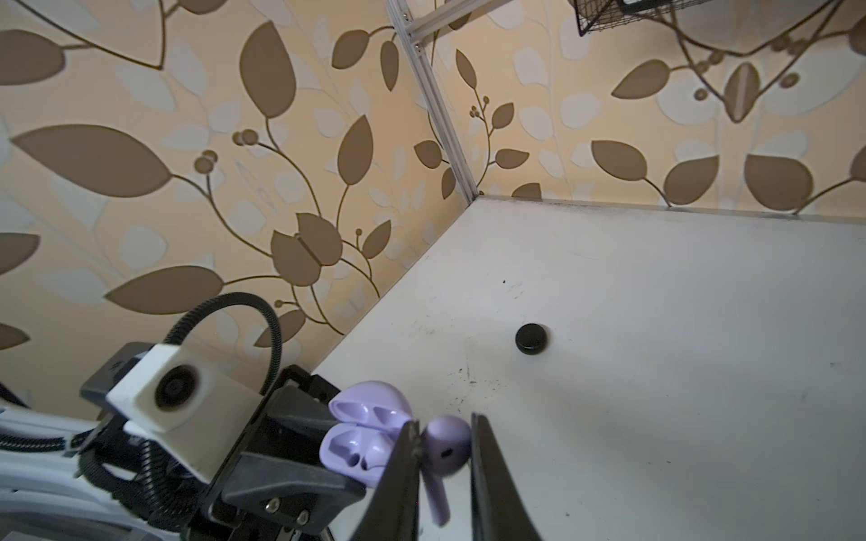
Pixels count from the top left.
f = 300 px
end effector tip to the tiny lavender stemmed earbud at pixel (444, 445) distance - 0.004 meters.
